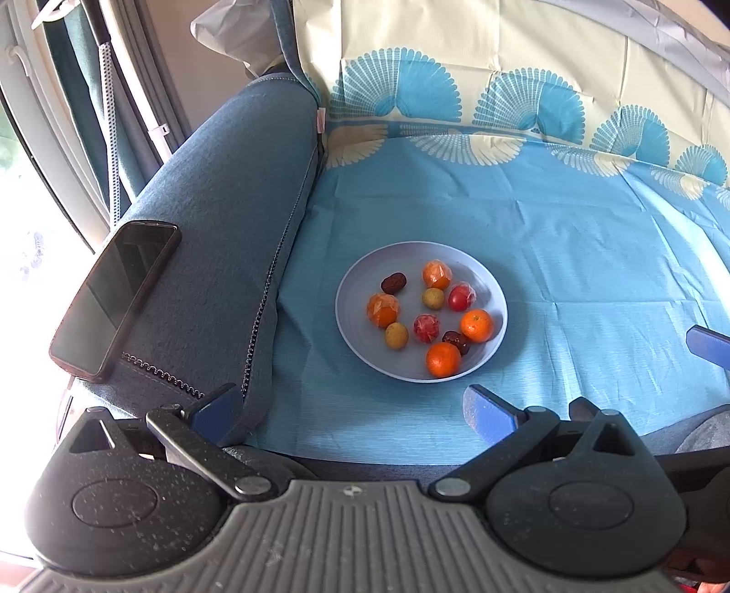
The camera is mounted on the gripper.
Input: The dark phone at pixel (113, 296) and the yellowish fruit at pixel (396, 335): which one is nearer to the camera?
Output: The dark phone.
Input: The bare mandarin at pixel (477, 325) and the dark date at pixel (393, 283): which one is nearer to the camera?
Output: The bare mandarin.
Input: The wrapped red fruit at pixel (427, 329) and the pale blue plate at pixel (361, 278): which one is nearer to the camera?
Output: The wrapped red fruit.
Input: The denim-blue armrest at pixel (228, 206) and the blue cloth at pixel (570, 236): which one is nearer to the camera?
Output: The denim-blue armrest.
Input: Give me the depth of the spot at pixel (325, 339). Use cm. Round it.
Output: Approximately 38cm.
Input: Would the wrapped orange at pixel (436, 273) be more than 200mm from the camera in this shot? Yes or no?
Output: Yes.
